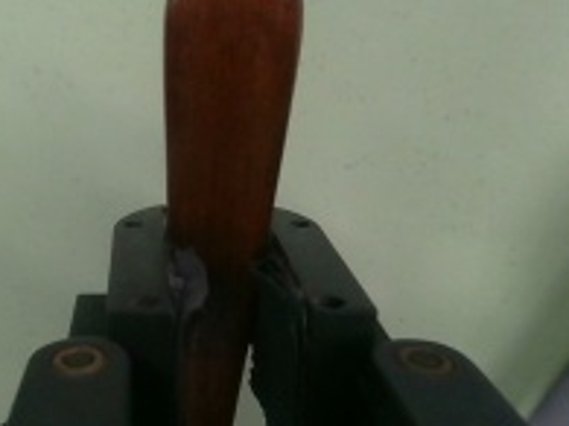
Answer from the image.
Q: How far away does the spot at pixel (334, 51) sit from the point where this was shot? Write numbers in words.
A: one hundred sixty-one millimetres
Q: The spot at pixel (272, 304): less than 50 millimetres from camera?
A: no
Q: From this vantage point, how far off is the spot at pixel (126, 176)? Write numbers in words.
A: one hundred sixty-four millimetres
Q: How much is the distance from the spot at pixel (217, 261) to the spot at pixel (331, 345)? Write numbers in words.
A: twenty-two millimetres
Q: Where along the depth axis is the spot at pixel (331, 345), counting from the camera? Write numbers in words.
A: seventy-nine millimetres
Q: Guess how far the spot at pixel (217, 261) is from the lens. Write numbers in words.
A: ninety-two millimetres
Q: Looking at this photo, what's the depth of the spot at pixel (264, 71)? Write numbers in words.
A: eighty millimetres
